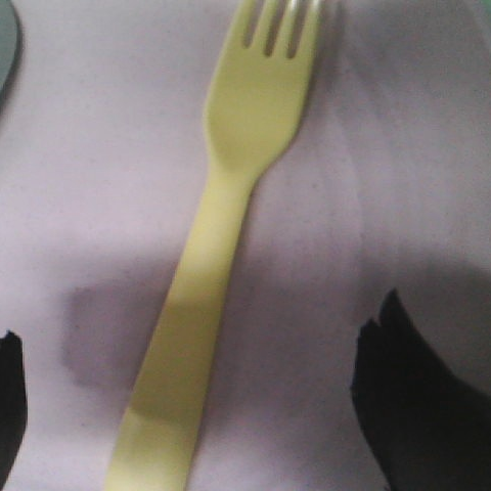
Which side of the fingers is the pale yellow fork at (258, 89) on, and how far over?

1.8 cm to the right.

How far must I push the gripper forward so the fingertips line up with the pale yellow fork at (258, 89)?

3.7 cm.

